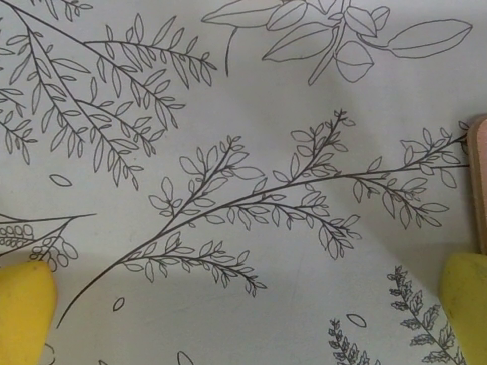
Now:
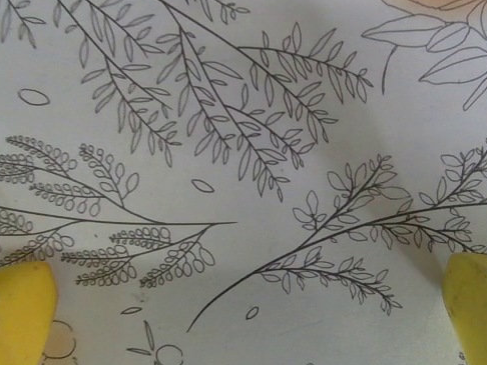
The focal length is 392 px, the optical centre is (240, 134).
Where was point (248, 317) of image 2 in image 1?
[115, 309]
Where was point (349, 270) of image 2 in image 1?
[210, 254]
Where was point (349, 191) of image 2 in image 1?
[202, 174]
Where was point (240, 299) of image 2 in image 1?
[106, 291]
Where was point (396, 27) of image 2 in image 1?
[235, 9]
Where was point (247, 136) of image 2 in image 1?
[99, 128]
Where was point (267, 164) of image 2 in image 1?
[120, 154]
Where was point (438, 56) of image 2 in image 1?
[278, 34]
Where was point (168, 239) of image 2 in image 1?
[32, 236]
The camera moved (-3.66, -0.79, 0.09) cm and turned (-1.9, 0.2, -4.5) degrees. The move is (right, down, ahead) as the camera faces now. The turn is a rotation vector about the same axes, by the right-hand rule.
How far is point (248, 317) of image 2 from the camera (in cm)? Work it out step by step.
Same point in image 1: (115, 309)
Lens distortion: small
With the camera's turn undone = (115, 309) rotated by (1.9, -0.2, 4.5) degrees = (103, 284)
Disparity in x = 103 - 248 = -145 px
Pixels from centre = 103 - 240 = -137 px
Depth = (focal length * move right - pixels from centre * move ahead) / disparity = (392 * (-3.66) - (-137) * 0.09) / (-145) = (-1434.72 - (-12.33)) / (-145) = -1422.39 / (-145) = 9.8 cm
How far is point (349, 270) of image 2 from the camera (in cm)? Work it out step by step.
Same point in image 1: (210, 254)
Lens distortion: small
With the camera's turn undone = (210, 254) rotated by (1.9, -0.2, 4.5) degrees = (200, 237)
Disparity in x = 200 - 349 = -149 px
Pixels from centre = 200 - 240 = -40 px
Depth = (focal length * move right - pixels from centre * move ahead) / disparity = (392 * (-3.66) - (-40) * 0.09) / (-149) = (-1434.72 - (-3.6)) / (-149) = -1431.12 / (-149) = 9.6 cm
